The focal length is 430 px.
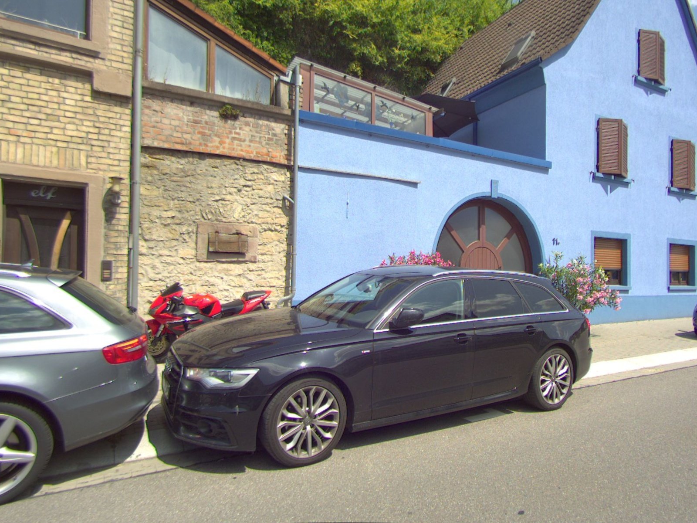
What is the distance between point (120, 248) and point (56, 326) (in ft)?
10.6

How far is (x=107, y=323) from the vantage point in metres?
3.07

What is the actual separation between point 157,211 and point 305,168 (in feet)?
8.42

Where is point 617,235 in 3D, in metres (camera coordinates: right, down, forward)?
(7.61, -0.71, 12.13)

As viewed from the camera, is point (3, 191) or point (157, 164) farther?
point (157, 164)

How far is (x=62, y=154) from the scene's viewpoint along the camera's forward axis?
5.53 meters

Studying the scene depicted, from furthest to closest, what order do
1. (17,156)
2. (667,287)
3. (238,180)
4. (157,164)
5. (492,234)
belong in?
(667,287) > (492,234) > (238,180) > (157,164) > (17,156)

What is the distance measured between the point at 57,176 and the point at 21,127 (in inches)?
26.6

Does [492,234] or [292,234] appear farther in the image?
[492,234]

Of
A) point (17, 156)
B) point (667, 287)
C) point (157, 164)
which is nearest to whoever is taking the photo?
point (17, 156)

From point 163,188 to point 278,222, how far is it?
1.86 meters

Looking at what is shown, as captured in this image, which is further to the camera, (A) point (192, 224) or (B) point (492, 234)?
(B) point (492, 234)

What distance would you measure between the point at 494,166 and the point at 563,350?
605 centimetres

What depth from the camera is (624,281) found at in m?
12.2

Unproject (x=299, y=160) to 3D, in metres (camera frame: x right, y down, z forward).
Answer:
(-0.87, -1.72, 7.61)

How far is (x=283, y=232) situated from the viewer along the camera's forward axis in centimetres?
743

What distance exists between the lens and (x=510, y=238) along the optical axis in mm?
11470

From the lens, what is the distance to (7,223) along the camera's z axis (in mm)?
5422

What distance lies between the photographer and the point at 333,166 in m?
7.93

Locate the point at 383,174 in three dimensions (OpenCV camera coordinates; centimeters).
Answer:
(68, -163, 842)

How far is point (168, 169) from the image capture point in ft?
21.6

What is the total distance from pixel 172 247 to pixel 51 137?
204 centimetres

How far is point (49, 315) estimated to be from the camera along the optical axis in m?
2.90
